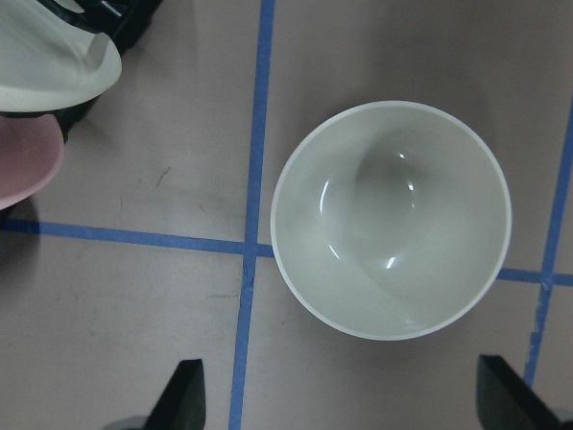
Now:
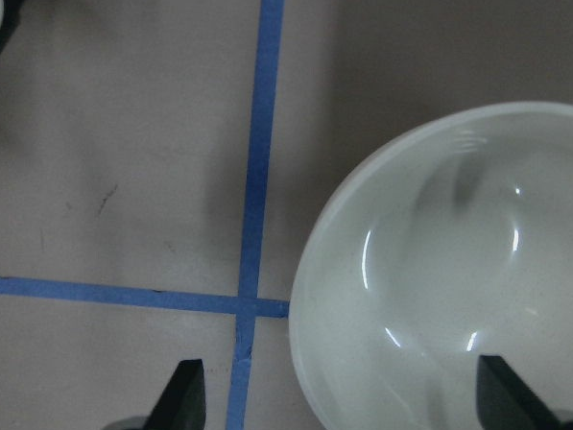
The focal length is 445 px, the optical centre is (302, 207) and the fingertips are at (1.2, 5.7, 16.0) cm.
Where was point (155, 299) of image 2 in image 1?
[191, 244]
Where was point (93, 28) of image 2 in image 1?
[159, 73]
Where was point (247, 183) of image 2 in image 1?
[250, 165]
